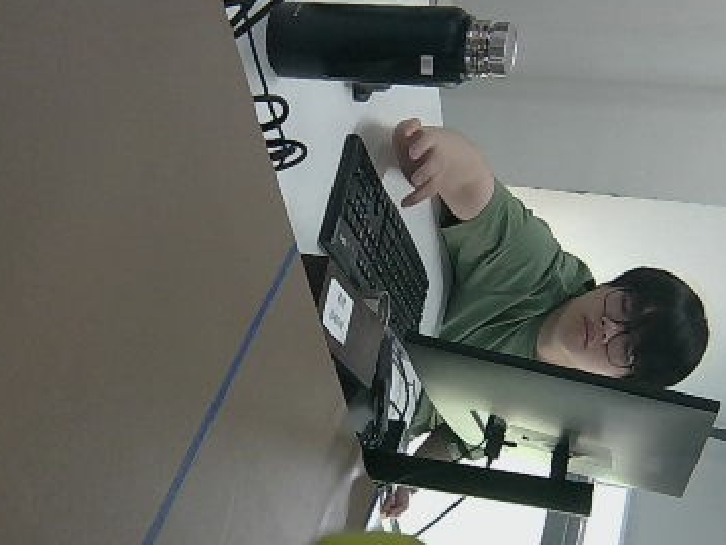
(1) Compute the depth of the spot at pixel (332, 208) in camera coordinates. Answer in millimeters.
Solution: 1092 millimeters from the camera.
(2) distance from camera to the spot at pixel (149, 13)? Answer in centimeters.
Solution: 53.0 centimeters.
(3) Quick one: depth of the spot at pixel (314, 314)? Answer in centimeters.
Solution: That's 81.9 centimeters.
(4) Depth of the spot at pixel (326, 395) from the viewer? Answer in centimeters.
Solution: Close to 87.1 centimeters.
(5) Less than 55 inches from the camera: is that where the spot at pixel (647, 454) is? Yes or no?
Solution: Yes.
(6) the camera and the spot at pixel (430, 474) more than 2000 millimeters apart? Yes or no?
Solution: No.
